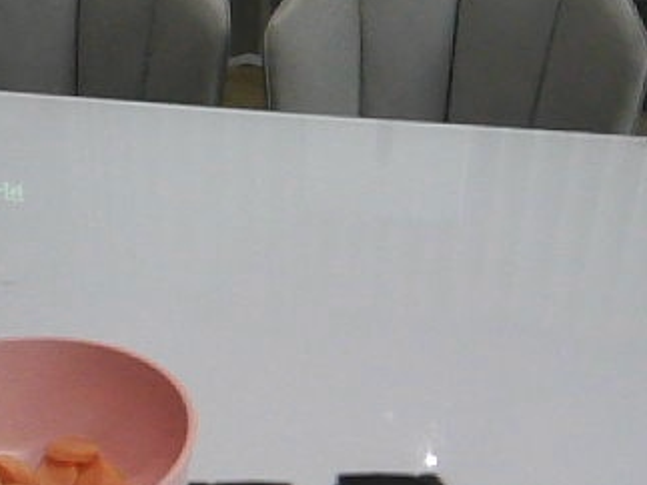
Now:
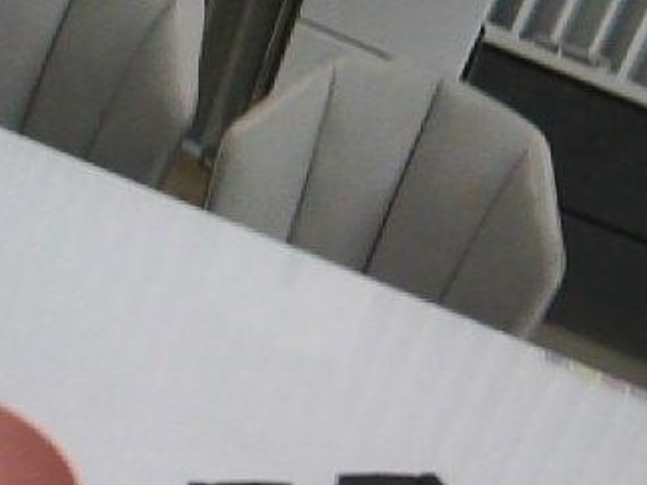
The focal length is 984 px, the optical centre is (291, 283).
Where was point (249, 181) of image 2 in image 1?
[304, 68]
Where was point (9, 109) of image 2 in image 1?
[58, 74]
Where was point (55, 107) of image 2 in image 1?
[99, 57]
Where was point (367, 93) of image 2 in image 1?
out of view
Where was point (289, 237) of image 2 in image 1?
[360, 110]
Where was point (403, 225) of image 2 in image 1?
[472, 62]
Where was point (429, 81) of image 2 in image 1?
out of view
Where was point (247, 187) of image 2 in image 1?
[303, 74]
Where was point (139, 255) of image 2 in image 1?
[207, 171]
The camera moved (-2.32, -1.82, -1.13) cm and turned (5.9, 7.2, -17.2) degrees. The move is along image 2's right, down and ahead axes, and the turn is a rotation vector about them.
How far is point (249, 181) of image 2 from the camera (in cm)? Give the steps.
Same point in image 1: (304, 68)
Lens distortion: small
Corrected for the turn = (304, 68) rotated by (-5.9, -7.2, 17.2) degrees = (230, 165)
Parallax in x = 230 - 249 = -19 px
Pixels from centre = 230 - 291 = -61 px
Depth = (focal length * move right - pixels from centre * move ahead) / parallax = (984 * (-2.32) - (-61) * (-1.13)) / (-19) = (-2282.88 - 68.93) / (-19) = -2351.81 / (-19) = 123.8 cm
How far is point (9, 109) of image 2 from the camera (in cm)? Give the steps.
Same point in image 1: (58, 74)
Lens distortion: small
Corrected for the turn = (58, 74) rotated by (-5.9, -7.2, 17.2) degrees = (-10, 93)
Parallax in x = -10 - 9 = -19 px
Pixels from centre = -10 - 291 = -301 px
Depth = (focal length * move right - pixels from centre * move ahead) / parallax = (984 * (-2.32) - (-301) * (-1.13)) / (-19) = (-2282.88 - 340.13) / (-19) = -2623.01 / (-19) = 138.1 cm
